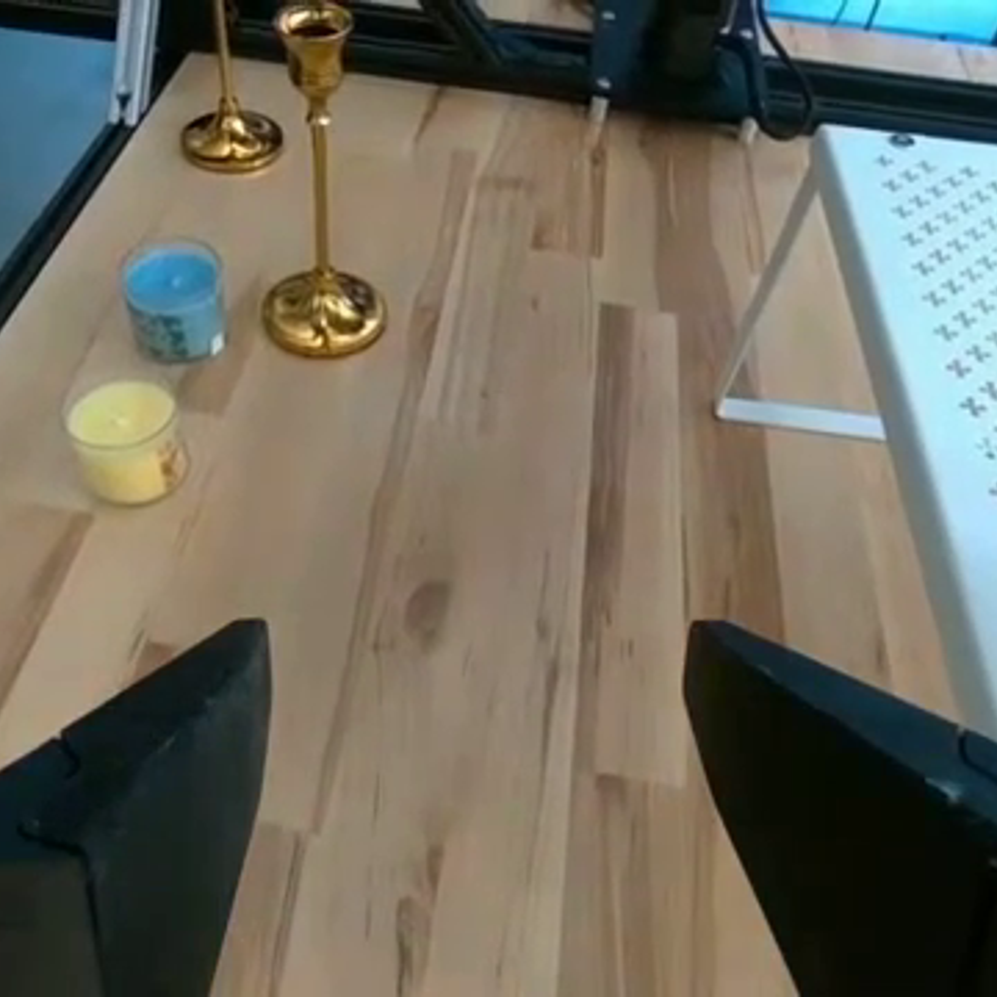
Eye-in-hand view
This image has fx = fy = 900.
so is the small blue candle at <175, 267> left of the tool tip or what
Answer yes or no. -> Yes.
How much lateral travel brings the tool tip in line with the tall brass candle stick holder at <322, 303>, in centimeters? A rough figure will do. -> It comes to 6 cm to the left.
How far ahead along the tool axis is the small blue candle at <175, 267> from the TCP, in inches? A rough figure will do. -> I'd say 15 in.
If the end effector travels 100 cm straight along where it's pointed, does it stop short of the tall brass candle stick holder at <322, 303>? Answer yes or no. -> No.
